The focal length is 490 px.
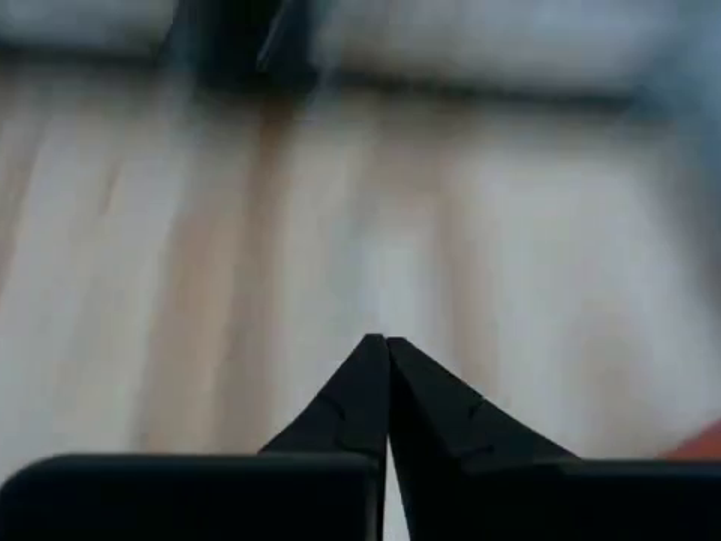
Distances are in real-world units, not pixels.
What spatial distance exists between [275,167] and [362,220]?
7.4cm

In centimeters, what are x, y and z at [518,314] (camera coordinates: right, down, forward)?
(10.2, 2.9, 31.9)

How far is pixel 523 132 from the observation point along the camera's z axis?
40.3cm

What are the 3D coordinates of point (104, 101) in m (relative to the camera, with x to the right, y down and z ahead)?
(-0.192, -0.126, 0.356)

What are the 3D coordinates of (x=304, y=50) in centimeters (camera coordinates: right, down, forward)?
(-4.5, -17.5, 38.6)

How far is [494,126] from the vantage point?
40.3cm

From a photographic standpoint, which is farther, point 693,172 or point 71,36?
point 693,172

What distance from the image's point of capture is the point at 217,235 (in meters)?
0.314

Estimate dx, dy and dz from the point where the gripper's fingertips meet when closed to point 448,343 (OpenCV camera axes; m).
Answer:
(0.047, 0.026, 0.192)

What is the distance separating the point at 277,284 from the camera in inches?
11.94

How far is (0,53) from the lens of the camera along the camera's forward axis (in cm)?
36.2

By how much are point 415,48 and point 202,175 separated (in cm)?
21.5

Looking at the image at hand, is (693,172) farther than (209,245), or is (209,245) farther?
(693,172)

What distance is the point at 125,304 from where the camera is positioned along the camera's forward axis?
0.282m

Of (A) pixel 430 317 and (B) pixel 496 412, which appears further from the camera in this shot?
(A) pixel 430 317

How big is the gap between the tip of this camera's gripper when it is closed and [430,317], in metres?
0.202

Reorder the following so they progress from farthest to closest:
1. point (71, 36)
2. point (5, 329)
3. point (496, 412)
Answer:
point (71, 36)
point (5, 329)
point (496, 412)

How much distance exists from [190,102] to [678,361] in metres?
0.385

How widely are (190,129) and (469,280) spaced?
227mm

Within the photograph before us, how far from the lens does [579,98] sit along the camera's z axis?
0.423 m

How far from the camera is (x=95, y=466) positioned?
0.034 m

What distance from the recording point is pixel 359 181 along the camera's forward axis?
35.3 centimetres

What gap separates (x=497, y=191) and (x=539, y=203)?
33 mm

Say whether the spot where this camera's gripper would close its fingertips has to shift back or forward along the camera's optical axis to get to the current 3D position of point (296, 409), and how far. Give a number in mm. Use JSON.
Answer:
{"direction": "forward", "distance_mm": 158}

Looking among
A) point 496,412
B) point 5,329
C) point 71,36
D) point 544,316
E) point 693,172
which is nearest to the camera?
point 496,412

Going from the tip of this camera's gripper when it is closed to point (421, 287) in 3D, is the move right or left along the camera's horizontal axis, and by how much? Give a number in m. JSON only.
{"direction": "right", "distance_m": 0.033}

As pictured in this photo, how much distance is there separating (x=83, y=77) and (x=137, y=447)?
0.284 m
